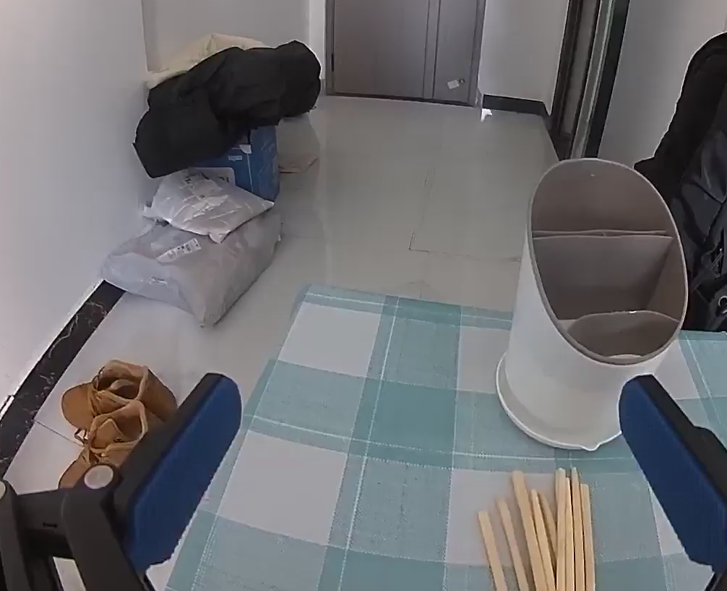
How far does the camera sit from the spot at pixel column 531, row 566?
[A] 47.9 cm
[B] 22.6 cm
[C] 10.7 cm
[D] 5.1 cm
B
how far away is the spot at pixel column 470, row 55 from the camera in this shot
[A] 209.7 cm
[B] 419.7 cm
A
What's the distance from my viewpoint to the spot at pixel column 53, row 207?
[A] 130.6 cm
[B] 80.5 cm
B
